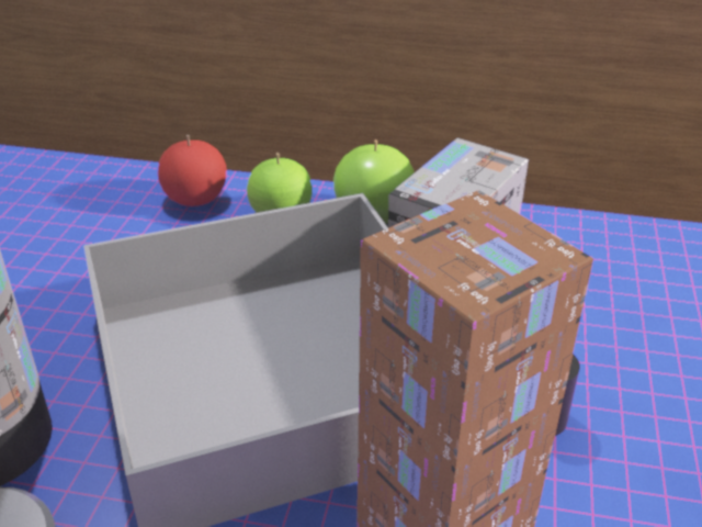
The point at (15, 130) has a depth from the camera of 117.3cm.
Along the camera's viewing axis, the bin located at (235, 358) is 60.8cm out.
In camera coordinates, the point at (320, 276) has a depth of 69.0cm.
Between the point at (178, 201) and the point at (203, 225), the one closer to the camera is the point at (203, 225).
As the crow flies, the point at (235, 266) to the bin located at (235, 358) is 9.6cm.
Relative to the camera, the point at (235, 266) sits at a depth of 67.6cm.
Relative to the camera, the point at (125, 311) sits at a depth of 65.2cm.
